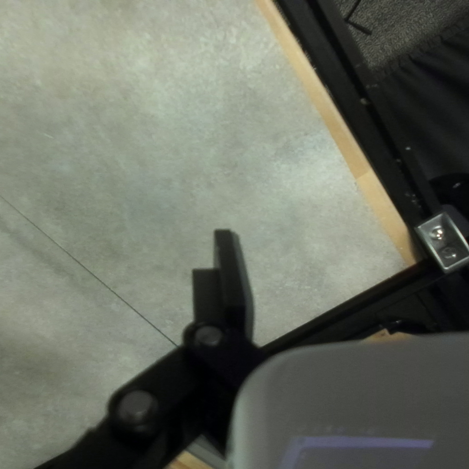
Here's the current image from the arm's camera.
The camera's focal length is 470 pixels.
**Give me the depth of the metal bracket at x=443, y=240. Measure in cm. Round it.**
Its depth is about 28 centimetres.

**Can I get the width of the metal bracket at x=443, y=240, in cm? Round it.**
2 centimetres

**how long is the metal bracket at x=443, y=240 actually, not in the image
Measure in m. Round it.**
It's 0.03 metres long.

